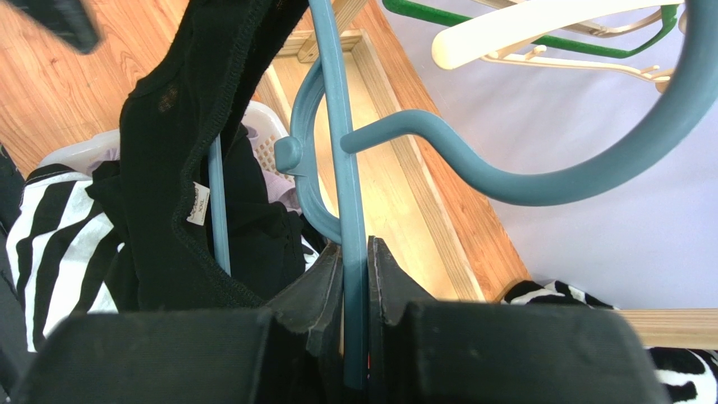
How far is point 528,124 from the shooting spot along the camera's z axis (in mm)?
683

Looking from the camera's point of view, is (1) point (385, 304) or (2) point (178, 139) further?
(2) point (178, 139)

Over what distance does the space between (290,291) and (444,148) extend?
2.12 inches

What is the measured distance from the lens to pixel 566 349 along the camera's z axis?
31mm

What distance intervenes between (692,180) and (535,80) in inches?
11.12

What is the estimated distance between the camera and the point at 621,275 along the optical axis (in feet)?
2.230

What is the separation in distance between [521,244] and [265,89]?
2.068 feet

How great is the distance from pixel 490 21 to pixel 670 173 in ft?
1.790

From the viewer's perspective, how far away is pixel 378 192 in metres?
0.657

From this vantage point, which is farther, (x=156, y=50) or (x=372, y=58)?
(x=372, y=58)

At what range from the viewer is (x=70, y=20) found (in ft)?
0.393

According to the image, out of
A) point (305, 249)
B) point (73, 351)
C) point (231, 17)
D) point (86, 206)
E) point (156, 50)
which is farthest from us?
point (156, 50)

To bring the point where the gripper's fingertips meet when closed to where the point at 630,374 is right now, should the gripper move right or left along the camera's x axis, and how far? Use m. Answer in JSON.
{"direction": "right", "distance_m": 0.024}

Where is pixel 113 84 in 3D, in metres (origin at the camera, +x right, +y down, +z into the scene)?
(-0.323, -0.155, 0.478)

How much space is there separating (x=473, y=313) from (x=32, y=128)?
559 mm

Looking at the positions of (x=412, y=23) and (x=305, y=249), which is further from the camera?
(x=412, y=23)

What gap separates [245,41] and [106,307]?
0.844 ft

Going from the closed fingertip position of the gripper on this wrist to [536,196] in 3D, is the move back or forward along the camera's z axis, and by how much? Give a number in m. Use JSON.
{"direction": "back", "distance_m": 0.069}

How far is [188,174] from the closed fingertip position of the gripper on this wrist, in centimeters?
8.4

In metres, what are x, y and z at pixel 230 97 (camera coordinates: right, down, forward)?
(-0.054, -0.045, 0.158)

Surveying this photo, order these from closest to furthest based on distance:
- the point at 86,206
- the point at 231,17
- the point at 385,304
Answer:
the point at 385,304, the point at 231,17, the point at 86,206

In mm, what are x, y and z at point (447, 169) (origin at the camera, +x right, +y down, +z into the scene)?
(200, -68, 777)

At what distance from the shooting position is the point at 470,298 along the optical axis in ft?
2.194

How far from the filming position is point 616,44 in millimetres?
526

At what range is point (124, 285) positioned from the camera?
29.8 cm

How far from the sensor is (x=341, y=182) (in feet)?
0.361

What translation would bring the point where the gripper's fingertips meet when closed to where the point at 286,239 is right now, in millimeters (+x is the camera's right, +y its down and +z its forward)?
(-71, 23, 229)
